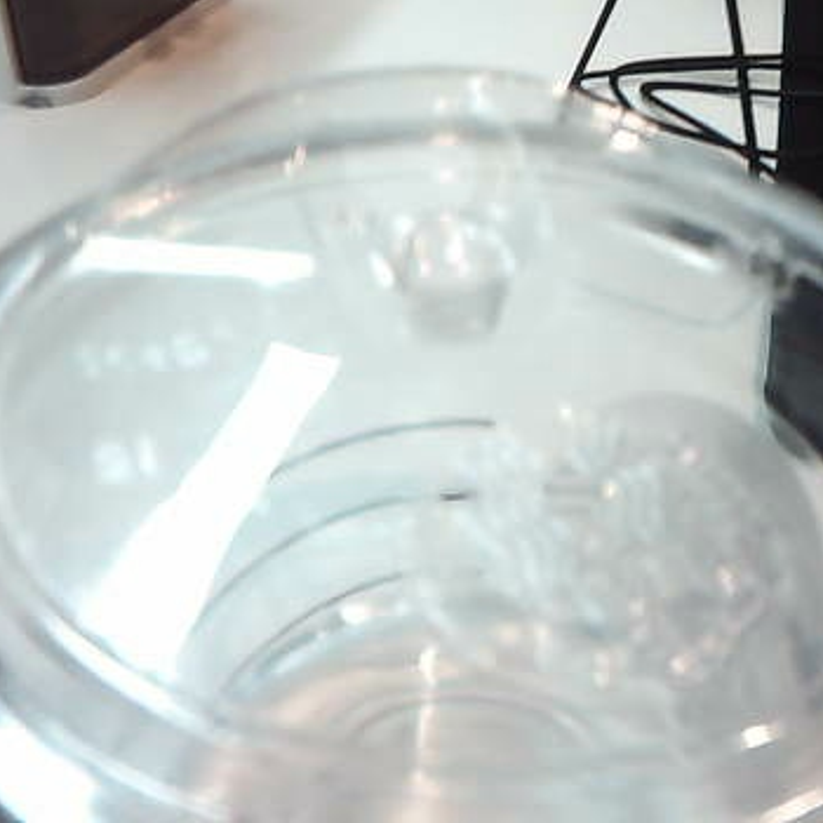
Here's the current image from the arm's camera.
Question: Along the approach direction, how far must the gripper still advance to reach the lid? In inches, please.
Answer: 5.0 in

